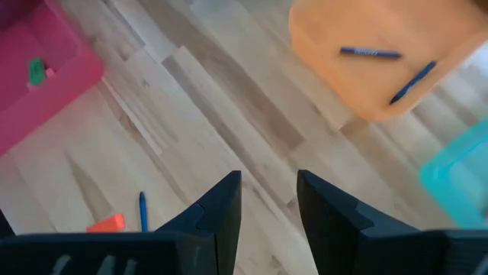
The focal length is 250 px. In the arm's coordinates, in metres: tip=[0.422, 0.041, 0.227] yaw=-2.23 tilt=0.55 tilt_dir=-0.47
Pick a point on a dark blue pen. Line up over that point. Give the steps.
Dark blue pen: at (431, 65)
Where the gripper would land: (277, 180)
Gap right in the picture ≈ 0.221 m
Gap up in the picture ≈ 0.159 m
Picture right, in the arm's axes = (cos(yaw), sin(yaw)) = (cos(-2.23), sin(-2.23)) = (-0.612, -0.790)
Picture up, in the arm's axes = (-sin(yaw), cos(yaw)) = (0.790, -0.612)
Move = gap right × picture right + gap up × picture up = 0.221 × (-0.612, -0.790) + 0.159 × (0.790, -0.612) = (-0.010, -0.272) m
Goal = tip + move = (0.422, 0.041) + (-0.010, -0.272) = (0.412, -0.231) m
Distance to move = √((-0.010)² + (-0.272)²) = 0.272 m
Lined up before the move (within 0.02 m)? 0.272 ≥ 0.02, so no
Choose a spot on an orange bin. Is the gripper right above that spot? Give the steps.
Orange bin: at (435, 30)
Where the gripper would land: (277, 180)
Gap right in the picture ≈ 0.234 m
Gap up in the picture ≈ 0.216 m
Picture right, in the arm's axes = (cos(yaw), sin(yaw)) = (cos(-2.23), sin(-2.23)) = (-0.612, -0.790)
Picture up, in the arm's axes = (-sin(yaw), cos(yaw)) = (0.790, -0.612)
Move = gap right × picture right + gap up × picture up = 0.234 × (-0.612, -0.790) + 0.216 × (0.790, -0.612) = (0.027, -0.317) m
Goal = tip + move = (0.422, 0.041) + (0.027, -0.317) = (0.449, -0.276) m
Distance to move = √(0.027² + (-0.317)²) = 0.318 m
Lined up (within 0.02 m)? 0.318 ≥ 0.02, so no
